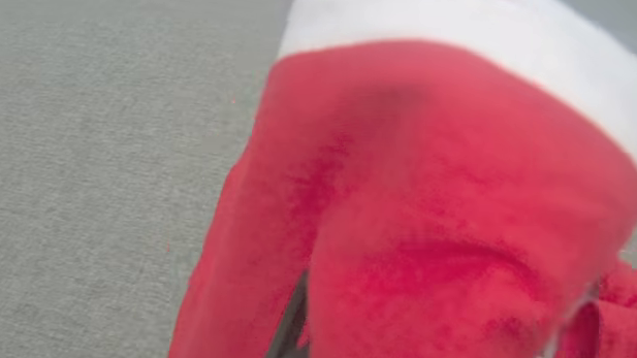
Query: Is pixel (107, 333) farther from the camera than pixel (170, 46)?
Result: no
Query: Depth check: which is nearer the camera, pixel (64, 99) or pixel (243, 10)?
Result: pixel (64, 99)
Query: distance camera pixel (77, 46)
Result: approx. 355 mm
